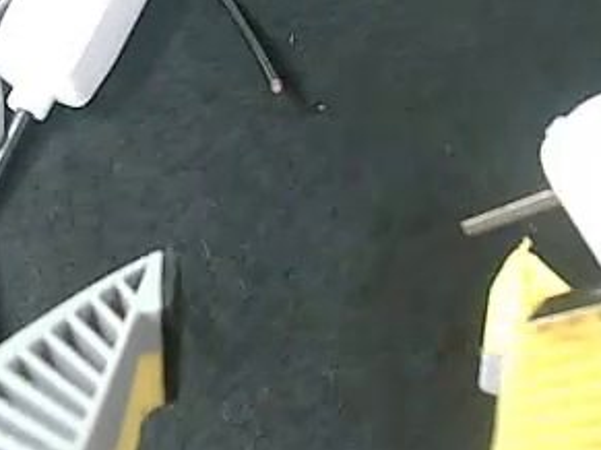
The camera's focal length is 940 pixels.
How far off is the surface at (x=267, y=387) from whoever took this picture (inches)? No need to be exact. Its depth is about 9 inches.
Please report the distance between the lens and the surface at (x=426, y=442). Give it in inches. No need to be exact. 8 inches, roughly.
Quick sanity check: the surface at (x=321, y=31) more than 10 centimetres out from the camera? yes
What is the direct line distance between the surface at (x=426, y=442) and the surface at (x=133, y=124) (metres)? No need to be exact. That's roughly 0.11 metres.
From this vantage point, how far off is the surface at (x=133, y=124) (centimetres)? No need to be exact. Approximately 26 centimetres.
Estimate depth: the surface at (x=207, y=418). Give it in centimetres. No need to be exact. It's about 22 centimetres away.
